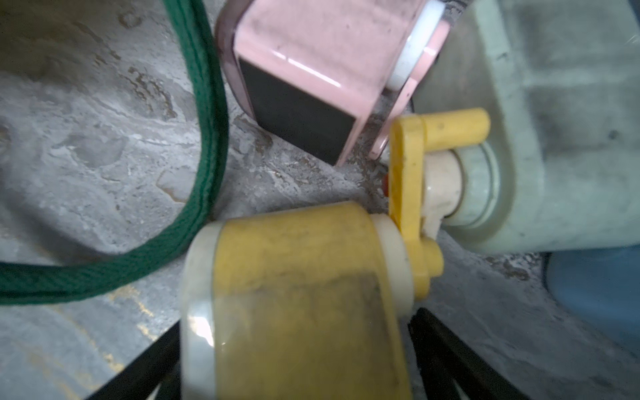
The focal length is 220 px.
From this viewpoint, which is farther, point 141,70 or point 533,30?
point 141,70

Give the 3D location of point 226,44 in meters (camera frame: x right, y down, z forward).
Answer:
(-0.029, -0.047, 0.074)

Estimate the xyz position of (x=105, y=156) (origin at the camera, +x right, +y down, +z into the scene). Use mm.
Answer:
(-111, -20, 119)

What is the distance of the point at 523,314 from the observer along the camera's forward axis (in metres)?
0.109

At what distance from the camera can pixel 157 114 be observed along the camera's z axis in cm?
12.5

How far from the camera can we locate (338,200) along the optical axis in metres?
0.117

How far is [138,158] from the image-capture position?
4.71 inches

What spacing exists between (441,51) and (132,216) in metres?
0.162

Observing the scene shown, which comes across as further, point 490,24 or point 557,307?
point 557,307

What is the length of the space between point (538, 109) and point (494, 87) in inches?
0.54

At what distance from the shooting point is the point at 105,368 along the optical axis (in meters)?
0.098

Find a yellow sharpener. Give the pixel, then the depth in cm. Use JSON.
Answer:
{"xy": [294, 263], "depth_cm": 6.6}

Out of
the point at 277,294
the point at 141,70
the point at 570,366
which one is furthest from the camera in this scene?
the point at 141,70

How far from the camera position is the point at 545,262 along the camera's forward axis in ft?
0.377

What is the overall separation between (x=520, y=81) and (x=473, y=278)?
8.4 cm

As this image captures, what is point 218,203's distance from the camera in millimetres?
115

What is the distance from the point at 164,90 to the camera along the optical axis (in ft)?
0.420

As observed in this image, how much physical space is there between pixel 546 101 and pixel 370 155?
60 millimetres

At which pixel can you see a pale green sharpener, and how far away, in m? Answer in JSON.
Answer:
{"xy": [554, 138], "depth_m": 0.066}
